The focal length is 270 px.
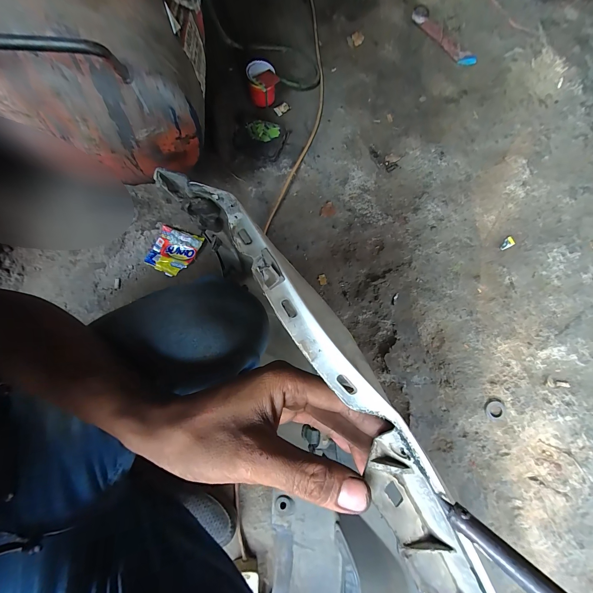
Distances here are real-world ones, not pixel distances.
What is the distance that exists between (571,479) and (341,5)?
1395mm

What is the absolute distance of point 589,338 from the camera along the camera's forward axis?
0.667 meters

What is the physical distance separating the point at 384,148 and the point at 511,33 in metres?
0.590

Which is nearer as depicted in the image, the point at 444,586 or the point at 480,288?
the point at 444,586

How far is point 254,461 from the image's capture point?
0.145 meters

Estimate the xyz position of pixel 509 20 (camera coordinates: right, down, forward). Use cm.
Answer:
(66.6, -86.3, 85.0)

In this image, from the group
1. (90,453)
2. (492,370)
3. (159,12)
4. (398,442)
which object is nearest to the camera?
(398,442)

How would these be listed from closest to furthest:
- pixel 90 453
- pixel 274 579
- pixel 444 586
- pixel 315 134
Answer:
pixel 444 586 → pixel 90 453 → pixel 274 579 → pixel 315 134

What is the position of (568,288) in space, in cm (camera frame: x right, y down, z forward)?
(69.6, -2.2, 69.6)

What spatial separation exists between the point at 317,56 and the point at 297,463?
1038 mm

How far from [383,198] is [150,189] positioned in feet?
1.987

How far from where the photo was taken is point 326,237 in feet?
2.334

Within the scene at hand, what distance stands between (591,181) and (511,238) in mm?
295

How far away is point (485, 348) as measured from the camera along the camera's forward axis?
2.154 ft

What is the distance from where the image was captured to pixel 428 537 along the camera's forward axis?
0.555 feet

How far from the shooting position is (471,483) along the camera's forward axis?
0.582m

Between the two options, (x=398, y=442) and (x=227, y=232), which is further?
(x=227, y=232)

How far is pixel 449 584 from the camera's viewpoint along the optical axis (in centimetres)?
17.3

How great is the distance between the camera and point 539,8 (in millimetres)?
841

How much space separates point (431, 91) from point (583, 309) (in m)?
0.727

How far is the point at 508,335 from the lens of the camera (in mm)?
663

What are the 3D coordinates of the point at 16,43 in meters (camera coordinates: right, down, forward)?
(-0.270, -0.244, 0.262)

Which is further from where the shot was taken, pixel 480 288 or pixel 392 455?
pixel 480 288
